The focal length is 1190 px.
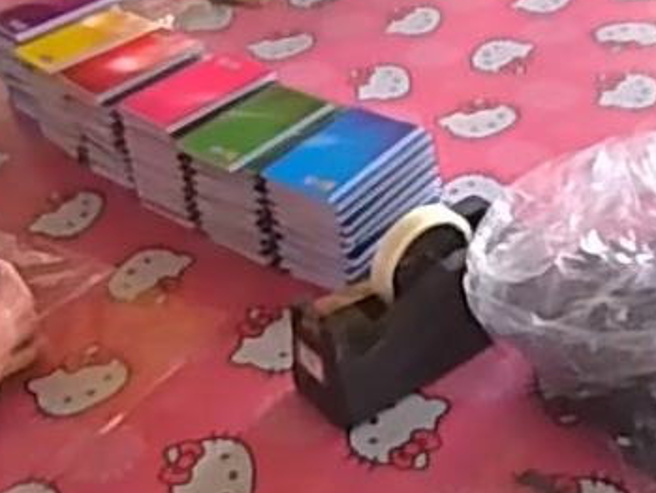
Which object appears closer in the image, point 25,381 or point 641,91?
point 25,381

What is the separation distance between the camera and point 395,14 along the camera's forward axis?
5.334ft

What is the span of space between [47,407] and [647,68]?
31.65 inches

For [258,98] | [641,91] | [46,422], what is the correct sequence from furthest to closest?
[641,91] > [258,98] > [46,422]

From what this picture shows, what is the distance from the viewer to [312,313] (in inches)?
36.26

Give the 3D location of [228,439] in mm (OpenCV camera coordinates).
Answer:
(-79, 154, 963)

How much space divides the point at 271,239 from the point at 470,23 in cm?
57.2

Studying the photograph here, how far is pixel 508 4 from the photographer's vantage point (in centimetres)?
161.2

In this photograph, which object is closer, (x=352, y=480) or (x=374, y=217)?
(x=352, y=480)

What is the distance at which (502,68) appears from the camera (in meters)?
1.450

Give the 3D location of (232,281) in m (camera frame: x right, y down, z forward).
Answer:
(-0.091, 0.033, 1.147)

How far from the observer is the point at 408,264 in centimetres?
95.8

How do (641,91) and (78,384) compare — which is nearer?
(78,384)

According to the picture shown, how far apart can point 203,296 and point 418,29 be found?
61.1 cm

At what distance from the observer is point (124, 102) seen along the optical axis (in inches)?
49.19

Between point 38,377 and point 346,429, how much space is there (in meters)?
0.295

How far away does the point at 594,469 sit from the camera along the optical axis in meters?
0.882

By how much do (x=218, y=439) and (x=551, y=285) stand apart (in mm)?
296

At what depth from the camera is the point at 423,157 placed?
1.109 metres

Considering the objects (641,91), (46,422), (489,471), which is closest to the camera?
(489,471)

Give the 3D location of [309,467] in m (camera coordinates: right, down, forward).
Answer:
(-0.014, 0.169, 0.921)

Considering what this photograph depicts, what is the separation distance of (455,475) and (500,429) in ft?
0.195

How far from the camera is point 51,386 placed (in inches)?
41.68
